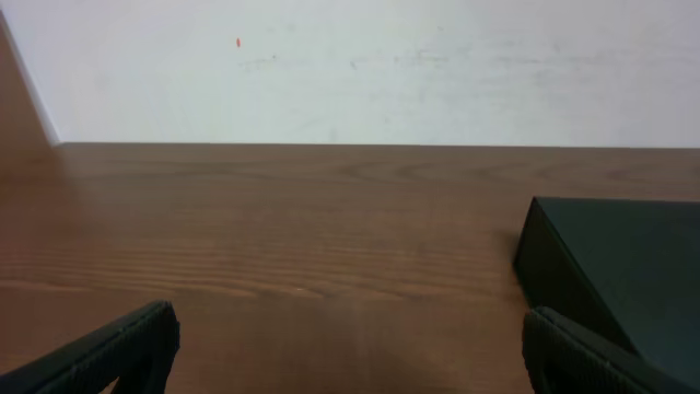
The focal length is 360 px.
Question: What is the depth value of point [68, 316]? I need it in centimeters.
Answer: 30.7

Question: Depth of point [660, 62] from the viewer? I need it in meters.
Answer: 0.531

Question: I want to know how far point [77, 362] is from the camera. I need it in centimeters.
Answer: 6.3

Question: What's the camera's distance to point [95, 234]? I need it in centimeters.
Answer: 40.9

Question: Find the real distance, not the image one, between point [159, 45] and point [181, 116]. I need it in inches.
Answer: 4.5

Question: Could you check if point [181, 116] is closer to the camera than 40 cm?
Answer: No

